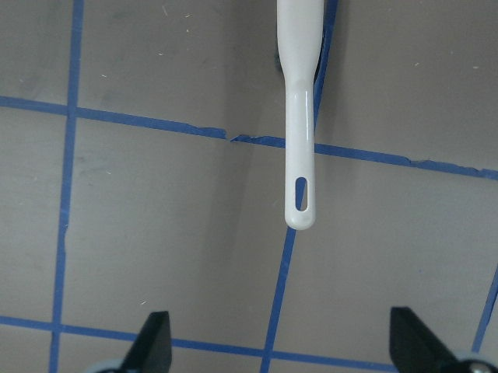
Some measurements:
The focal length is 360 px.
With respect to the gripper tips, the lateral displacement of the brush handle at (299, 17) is 2.7 centimetres right.
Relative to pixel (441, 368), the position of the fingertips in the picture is higher.
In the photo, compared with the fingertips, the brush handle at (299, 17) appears higher.
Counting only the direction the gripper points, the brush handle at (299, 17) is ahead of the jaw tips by 15.3 centimetres.
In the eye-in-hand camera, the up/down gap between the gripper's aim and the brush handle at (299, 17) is 18.2 centimetres up.
